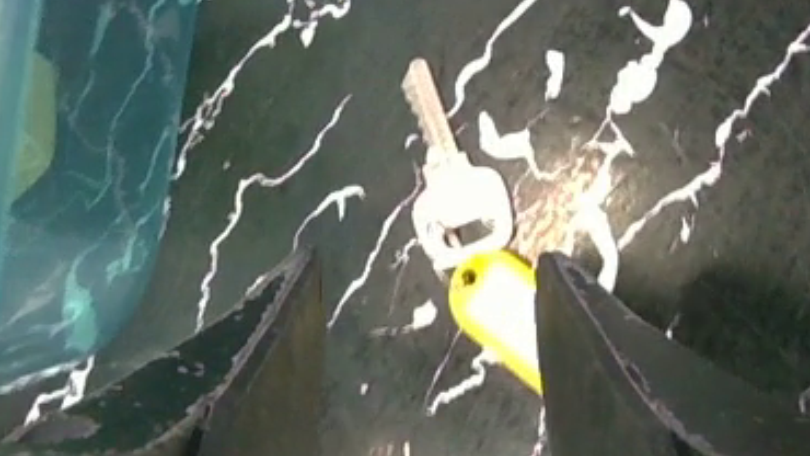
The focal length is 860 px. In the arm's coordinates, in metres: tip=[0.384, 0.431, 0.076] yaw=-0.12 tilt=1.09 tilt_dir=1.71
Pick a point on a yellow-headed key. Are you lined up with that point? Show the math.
Yellow-headed key: at (498, 303)
Spot straight below the gripper: (548, 277)
Gap right in the image ≈ -0.011 m
Gap up in the image ≈ -0.005 m
Image right, in the arm's axes = (cos(yaw), sin(yaw)) = (cos(-0.12), sin(-0.12)) = (0.993, -0.120)
Image up, in the arm's axes = (-sin(yaw), cos(yaw)) = (0.120, 0.993)
Move = gap right × image right + gap up × image up = -0.011 × (0.993, -0.120) + (-0.005) × (0.120, 0.993) = (-0.012, -0.004) m
Target = tip + move = (0.384, 0.431) + (-0.012, -0.004) = (0.372, 0.427) m
Length of the move = √((-0.012)² + (-0.004)²) = 0.013 m
Lined up (within 0.02 m)? 0.013 < 0.02, so yes
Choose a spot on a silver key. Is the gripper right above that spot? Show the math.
Silver key: at (454, 183)
Spot straight below the gripper: (548, 277)
Gap right in the image ≈ -0.024 m
Gap up in the image ≈ 0.024 m
Image right, in the arm's axes = (cos(yaw), sin(yaw)) = (cos(-0.12), sin(-0.12)) = (0.993, -0.120)
Image up, in the arm's axes = (-sin(yaw), cos(yaw)) = (0.120, 0.993)
Move = gap right × image right + gap up × image up = -0.024 × (0.993, -0.120) + 0.024 × (0.120, 0.993) = (-0.021, 0.027) m
Target = tip + move = (0.384, 0.431) + (-0.021, 0.027) = (0.363, 0.458) m
Length of the move = √((-0.021)² + 0.027²) = 0.034 m
Lined up (within 0.02 m)? 0.034 ≥ 0.02, so no
